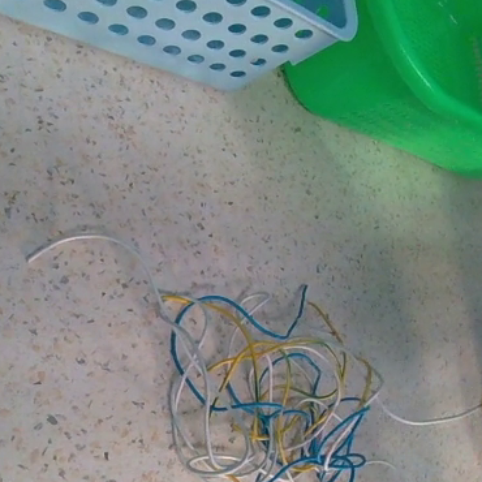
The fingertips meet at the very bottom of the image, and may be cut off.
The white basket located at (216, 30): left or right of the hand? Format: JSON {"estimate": "left"}
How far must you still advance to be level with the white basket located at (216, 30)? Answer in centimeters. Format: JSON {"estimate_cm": 19.5}
